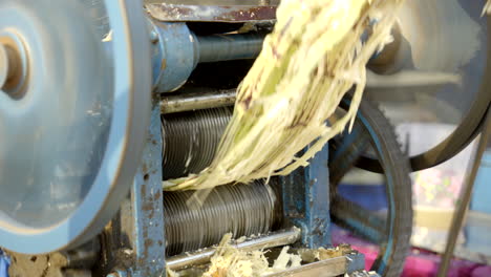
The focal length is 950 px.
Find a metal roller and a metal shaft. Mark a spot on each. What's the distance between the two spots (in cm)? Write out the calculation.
Metal roller: at (220, 215), depth ≈ 110.0 cm
Metal shaft: at (240, 246), depth ≈ 108.9 cm
Offset in the image plane ≈ 4.1 cm
Depth offset = 110.0 - 108.9 = 1.1 cm
Straight-line distance = √(offset in the image plane² + depth offset²) = √(4.1² + 1.1²) = 4.2 cm
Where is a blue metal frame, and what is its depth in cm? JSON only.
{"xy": [310, 200], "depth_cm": 113.7}
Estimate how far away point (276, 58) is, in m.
0.942
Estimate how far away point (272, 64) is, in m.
0.946
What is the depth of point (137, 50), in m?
0.837
